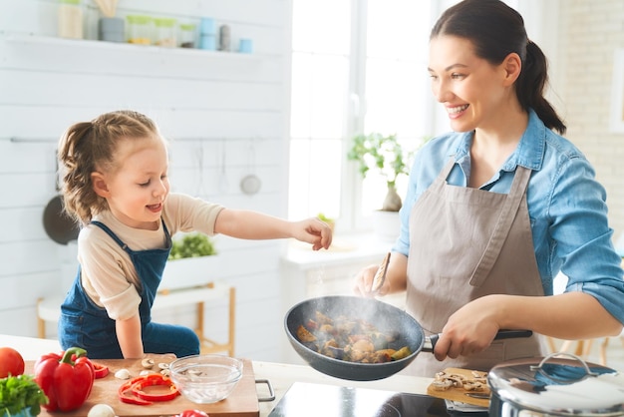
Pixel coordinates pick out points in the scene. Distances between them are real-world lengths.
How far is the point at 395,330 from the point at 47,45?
84.3 inches

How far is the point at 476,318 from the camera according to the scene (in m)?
1.47

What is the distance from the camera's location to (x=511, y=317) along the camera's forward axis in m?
1.51

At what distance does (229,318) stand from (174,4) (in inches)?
65.9

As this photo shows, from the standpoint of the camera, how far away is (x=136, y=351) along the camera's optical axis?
1.60 metres

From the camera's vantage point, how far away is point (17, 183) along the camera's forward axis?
9.61 feet

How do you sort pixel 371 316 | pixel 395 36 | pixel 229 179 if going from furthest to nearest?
pixel 395 36
pixel 229 179
pixel 371 316

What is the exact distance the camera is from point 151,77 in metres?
3.23

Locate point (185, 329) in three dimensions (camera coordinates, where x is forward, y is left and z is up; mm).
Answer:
(1903, 366, -352)

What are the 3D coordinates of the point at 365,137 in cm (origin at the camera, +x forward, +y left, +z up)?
(420, -34, 46)

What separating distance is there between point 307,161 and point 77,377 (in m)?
3.05

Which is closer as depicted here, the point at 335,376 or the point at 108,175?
the point at 335,376

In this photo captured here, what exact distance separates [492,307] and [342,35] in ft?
10.3

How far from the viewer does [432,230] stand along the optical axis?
187 cm

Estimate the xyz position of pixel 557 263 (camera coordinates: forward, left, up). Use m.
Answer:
(1.74, -0.65, -0.15)

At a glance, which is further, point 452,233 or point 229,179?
point 229,179

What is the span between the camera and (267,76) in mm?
3684

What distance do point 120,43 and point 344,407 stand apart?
221 cm

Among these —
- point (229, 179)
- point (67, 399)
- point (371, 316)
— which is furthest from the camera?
point (229, 179)

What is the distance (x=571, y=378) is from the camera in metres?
1.09

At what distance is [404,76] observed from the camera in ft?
15.5

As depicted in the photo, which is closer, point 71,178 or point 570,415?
point 570,415

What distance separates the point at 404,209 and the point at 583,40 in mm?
3938
